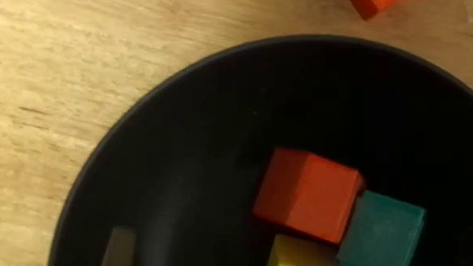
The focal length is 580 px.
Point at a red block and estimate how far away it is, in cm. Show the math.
Location: (309, 190)
Endpoints: (264, 178), (351, 209)
Span in pixels = √((351 − 264)² + (209 − 178)²) = 92 px
Real span ≈ 3.7 cm
Depth = focal length × real span / span in pixels = 580 × 3.7 / 92 = 23.3 cm
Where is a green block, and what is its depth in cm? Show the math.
Location: (387, 222)
Endpoints: (348, 229), (413, 253)
Span in pixels = √((413 − 348)² + (253 − 229)²) = 69 px
Real span ≈ 2.5 cm
Depth = focal length × real span / span in pixels = 580 × 2.5 / 69 = 21.0 cm
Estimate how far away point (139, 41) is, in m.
0.246
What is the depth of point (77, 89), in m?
0.246
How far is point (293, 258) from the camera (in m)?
0.231
